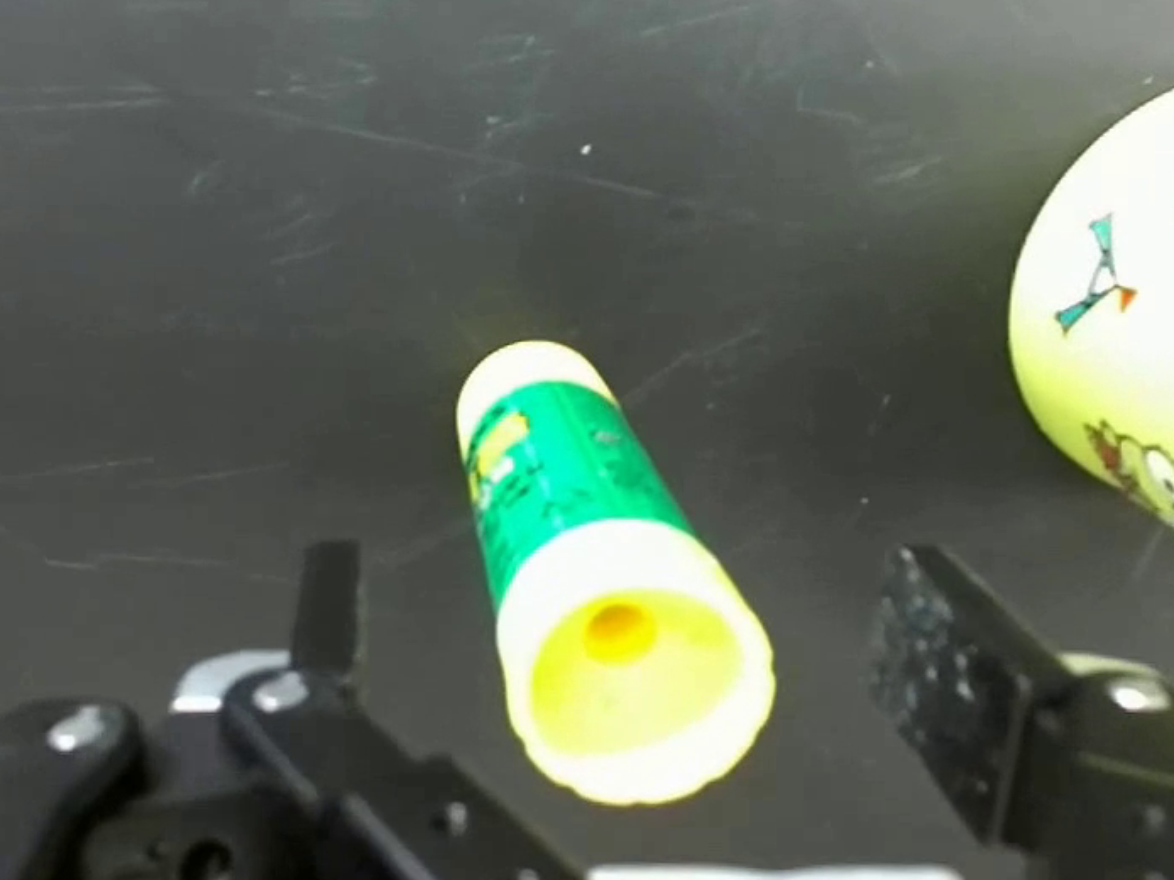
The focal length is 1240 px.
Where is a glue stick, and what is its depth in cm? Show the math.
Location: (635, 650)
Edges: (496, 636), (682, 516)
Apparent size = √((682 - 496)² + (636 - 516)²) = 221 px
Real size ≈ 2.8 cm
Depth = focal length × real size / apparent size = 1240 × 2.8 / 221 = 15.7 cm
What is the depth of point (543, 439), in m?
0.187
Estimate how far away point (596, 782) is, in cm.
14.8
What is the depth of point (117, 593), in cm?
26.4
